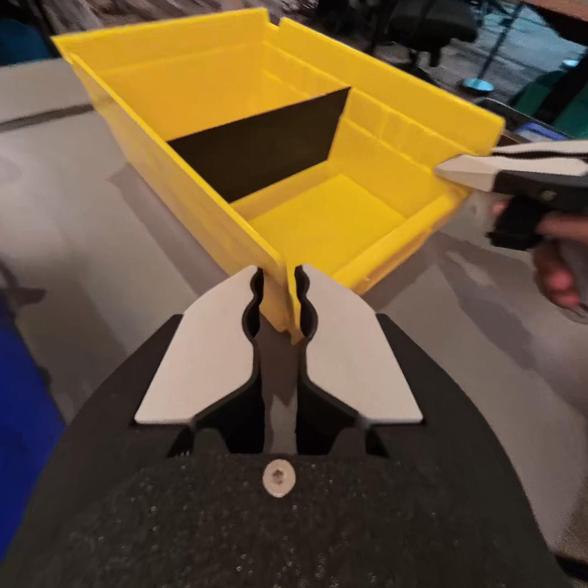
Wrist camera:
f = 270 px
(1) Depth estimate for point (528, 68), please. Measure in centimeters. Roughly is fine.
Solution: 247
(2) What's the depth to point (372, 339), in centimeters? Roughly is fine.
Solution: 9
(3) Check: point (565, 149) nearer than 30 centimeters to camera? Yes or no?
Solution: yes
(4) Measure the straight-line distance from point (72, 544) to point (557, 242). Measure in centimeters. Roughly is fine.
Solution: 27
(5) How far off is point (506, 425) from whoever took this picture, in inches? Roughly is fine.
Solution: 8
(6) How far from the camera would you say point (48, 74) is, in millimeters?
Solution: 371
